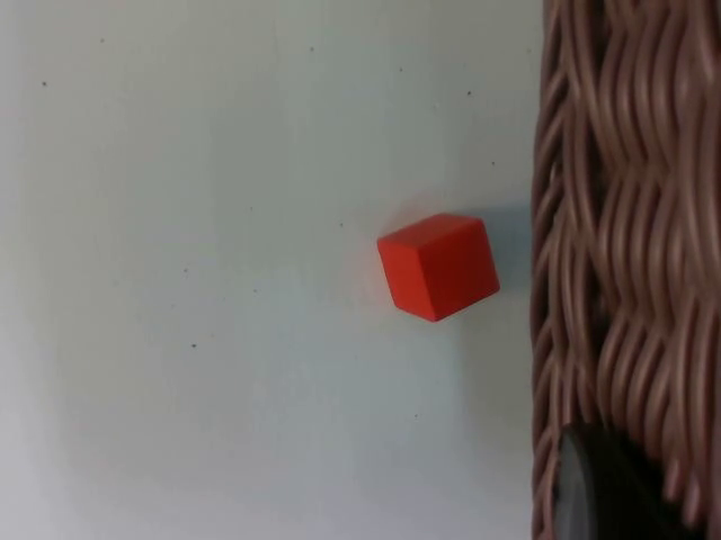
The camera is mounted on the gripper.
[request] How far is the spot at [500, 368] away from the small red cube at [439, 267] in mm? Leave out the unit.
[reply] 75
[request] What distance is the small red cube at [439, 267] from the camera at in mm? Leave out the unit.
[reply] 237
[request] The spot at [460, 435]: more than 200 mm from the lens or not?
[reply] Yes
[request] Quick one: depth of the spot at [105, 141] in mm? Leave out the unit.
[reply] 211
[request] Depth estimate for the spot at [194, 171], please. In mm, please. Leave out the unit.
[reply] 224
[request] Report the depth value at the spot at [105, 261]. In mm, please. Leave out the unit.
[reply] 216
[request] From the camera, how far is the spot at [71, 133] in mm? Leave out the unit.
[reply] 207
